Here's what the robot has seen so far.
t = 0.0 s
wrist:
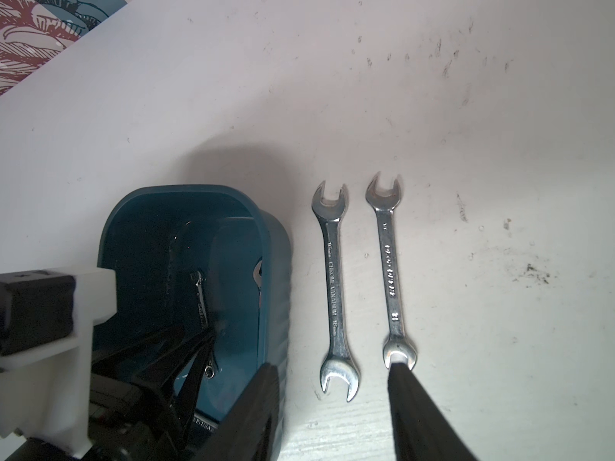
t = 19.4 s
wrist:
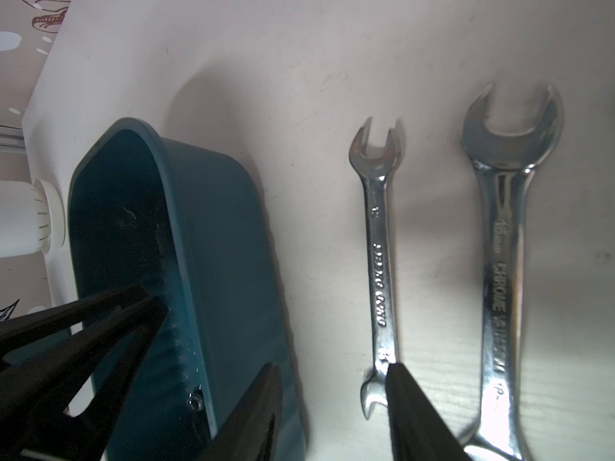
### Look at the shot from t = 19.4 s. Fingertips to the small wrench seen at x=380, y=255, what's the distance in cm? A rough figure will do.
The gap is 6 centimeters.

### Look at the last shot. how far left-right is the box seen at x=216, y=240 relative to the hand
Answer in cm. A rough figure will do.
6 centimeters left to line up with the box seen at x=216, y=240.

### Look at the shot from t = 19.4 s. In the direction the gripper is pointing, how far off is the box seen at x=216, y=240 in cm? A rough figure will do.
That'd be 5 centimeters.

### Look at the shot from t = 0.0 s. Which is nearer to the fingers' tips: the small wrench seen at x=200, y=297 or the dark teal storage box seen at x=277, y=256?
That's the dark teal storage box.

